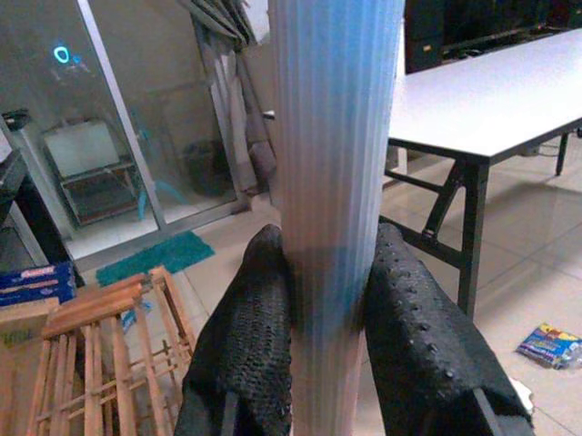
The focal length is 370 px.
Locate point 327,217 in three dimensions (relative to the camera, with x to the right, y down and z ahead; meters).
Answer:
(0.007, 0.000, 0.068)

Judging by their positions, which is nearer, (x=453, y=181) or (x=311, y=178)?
(x=311, y=178)

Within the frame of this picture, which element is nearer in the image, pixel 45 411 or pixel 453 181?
pixel 45 411

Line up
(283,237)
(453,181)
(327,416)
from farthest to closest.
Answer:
(453,181)
(327,416)
(283,237)

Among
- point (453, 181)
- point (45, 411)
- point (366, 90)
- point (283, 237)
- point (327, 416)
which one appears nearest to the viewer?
point (366, 90)

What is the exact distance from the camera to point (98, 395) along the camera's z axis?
0.553 metres

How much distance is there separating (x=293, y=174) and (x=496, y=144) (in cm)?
59.2

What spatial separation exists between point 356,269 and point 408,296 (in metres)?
0.011

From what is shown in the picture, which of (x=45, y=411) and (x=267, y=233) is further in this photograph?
(x=45, y=411)

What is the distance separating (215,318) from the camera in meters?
0.068

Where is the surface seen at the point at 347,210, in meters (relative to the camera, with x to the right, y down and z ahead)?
(0.010, -0.001, 0.068)

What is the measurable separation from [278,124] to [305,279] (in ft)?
0.103

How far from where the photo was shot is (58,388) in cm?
57.4

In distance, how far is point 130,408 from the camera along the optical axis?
53.1cm

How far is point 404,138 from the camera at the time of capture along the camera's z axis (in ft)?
2.155

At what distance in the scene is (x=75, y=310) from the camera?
72.3cm

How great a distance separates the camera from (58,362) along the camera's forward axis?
624 millimetres

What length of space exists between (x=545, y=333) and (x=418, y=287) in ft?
3.933

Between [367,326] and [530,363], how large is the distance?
44.32 inches

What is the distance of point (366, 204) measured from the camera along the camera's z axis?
0.229ft

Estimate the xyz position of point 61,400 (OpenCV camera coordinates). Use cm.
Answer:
(-34.6, 27.7, 55.6)

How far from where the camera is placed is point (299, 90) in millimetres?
61

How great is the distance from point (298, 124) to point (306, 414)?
0.275 feet
